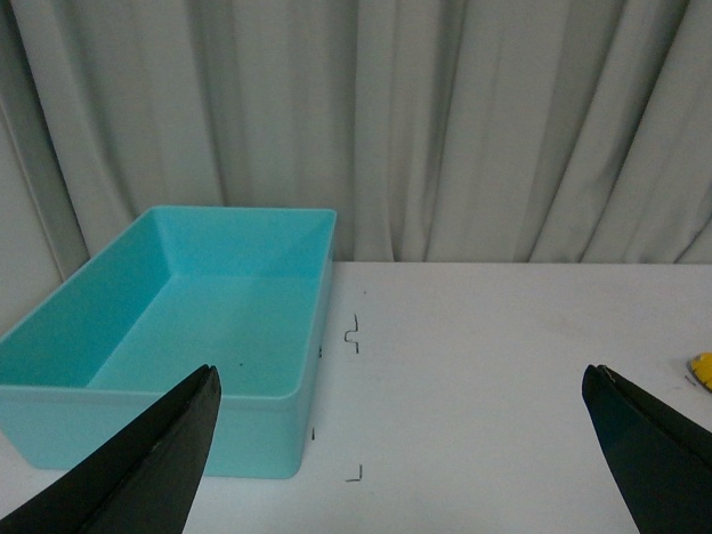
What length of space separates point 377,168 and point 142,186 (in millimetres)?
292

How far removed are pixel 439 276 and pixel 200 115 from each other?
0.367 m

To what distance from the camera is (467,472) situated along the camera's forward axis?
0.375m

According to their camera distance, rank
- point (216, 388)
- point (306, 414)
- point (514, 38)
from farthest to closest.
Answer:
point (514, 38) > point (306, 414) > point (216, 388)

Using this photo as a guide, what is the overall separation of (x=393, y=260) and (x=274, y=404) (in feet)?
1.171

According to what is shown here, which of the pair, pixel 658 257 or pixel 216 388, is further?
pixel 658 257

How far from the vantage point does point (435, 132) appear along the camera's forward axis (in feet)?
1.786

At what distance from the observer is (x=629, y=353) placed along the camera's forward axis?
510 millimetres

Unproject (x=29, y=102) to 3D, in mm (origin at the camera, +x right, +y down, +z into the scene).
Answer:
(-362, -183, 502)

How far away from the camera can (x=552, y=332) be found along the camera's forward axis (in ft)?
1.787

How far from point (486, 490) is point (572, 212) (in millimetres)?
371

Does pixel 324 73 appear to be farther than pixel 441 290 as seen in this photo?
No

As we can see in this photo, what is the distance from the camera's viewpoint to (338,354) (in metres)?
0.491

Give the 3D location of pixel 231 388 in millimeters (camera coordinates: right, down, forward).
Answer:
(-122, 119, 443)

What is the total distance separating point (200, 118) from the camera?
503mm

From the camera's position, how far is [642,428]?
82 millimetres

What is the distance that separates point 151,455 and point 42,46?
53.9 centimetres

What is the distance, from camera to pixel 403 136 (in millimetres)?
528

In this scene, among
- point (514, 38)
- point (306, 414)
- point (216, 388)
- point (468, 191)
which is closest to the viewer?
point (216, 388)

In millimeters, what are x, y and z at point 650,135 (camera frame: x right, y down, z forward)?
(332, -148, 511)

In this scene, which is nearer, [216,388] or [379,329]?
[216,388]

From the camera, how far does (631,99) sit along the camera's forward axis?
1.693ft

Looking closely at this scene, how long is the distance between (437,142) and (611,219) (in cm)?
24.3
